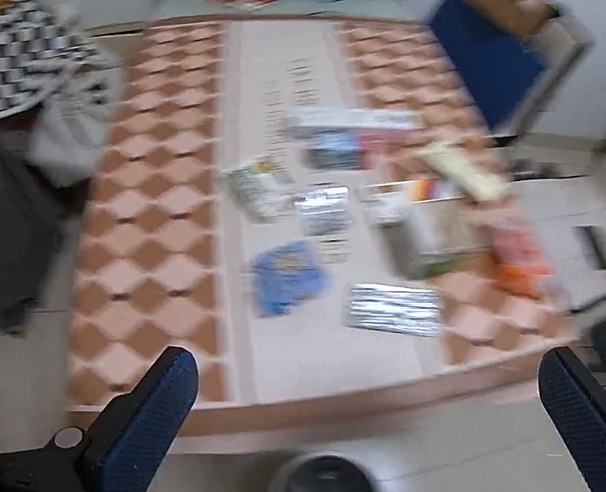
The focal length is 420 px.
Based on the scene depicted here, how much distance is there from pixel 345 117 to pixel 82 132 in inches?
29.79

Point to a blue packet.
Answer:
[289, 277]

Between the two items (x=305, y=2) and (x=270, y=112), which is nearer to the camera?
(x=270, y=112)

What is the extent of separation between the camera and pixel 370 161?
665 mm

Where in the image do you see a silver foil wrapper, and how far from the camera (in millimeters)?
[393,307], 522 millimeters

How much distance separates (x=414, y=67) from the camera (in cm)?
81.2

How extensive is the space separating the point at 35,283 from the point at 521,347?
132.2 centimetres

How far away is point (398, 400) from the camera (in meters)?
0.471

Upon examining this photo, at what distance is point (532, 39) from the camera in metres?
0.981

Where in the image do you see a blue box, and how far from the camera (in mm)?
(488, 61), 1090 mm

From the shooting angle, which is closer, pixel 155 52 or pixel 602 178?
pixel 155 52

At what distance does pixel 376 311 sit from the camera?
522 millimetres

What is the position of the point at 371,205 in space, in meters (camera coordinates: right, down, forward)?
(0.102, -0.060, 0.620)

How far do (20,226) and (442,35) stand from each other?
56.79 inches

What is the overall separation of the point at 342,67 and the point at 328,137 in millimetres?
253

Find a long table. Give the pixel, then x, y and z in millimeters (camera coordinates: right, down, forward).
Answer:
[147, 189], at (-241, -84, 610)

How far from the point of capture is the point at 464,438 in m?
1.101

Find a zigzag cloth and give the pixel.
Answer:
(11, 61)

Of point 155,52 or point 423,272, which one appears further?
point 155,52

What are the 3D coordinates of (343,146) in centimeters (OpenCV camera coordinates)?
(6.1, -15.1, 62.6)

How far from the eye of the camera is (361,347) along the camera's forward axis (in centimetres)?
50.8

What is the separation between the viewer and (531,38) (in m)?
0.978
